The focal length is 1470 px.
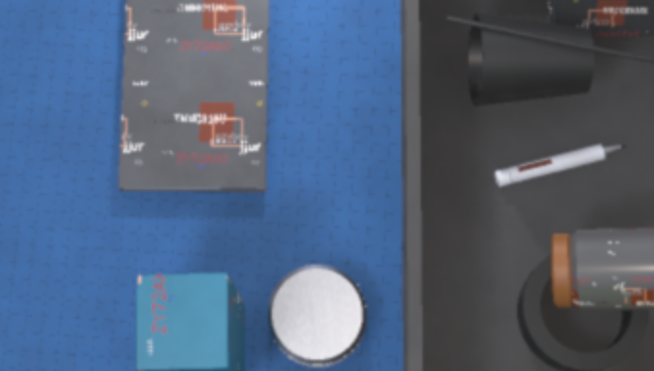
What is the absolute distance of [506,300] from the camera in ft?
4.257

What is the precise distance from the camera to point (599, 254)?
46.80 inches

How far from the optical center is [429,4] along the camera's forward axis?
135.1 centimetres

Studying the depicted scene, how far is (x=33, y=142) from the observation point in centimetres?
133.5

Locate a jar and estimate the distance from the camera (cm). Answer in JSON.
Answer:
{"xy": [622, 269], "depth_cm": 118.2}

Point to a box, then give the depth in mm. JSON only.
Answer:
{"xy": [190, 329], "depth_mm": 1111}

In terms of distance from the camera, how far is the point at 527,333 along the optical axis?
1257mm

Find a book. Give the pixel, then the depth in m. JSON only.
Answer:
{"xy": [195, 87], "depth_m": 1.326}

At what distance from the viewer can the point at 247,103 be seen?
4.339 feet

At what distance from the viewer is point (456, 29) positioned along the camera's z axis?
134.6 centimetres
